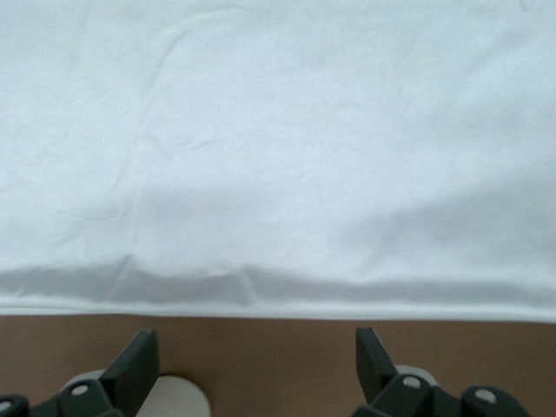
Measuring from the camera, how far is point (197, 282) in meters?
0.334

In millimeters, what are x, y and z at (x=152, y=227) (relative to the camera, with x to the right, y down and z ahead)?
(-125, 17, 328)

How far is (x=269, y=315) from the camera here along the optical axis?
0.338 metres

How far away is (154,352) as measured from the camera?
0.476 ft

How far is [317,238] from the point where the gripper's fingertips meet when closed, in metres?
0.171

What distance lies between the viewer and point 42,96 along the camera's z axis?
0.310m

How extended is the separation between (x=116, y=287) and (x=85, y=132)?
154 mm

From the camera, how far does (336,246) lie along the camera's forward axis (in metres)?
0.325

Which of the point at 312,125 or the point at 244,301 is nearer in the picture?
the point at 312,125

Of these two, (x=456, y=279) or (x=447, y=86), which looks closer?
(x=447, y=86)

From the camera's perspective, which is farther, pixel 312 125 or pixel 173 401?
pixel 173 401

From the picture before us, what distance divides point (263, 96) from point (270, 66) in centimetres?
2.7

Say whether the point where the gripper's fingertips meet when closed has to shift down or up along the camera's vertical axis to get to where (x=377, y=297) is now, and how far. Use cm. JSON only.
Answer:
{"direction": "down", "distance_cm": 2.6}

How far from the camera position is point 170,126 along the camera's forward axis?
31.2 centimetres

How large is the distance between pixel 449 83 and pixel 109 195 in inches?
13.11

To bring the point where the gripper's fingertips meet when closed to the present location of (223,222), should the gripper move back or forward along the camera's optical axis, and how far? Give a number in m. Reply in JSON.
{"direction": "forward", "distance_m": 0.162}

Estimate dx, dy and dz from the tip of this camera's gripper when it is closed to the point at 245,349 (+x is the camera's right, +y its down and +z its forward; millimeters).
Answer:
(-25, 87, 187)

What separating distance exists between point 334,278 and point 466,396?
23.3cm

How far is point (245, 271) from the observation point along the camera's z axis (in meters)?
0.331

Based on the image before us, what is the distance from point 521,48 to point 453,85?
0.064 meters

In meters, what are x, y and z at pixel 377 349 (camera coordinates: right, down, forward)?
(0.036, 0.052, 0.125)

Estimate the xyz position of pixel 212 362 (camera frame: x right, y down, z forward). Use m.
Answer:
(-0.072, 0.162, 0.355)

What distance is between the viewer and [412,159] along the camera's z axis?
0.311 meters

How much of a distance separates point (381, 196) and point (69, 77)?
31.0cm

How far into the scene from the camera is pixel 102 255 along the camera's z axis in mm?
333
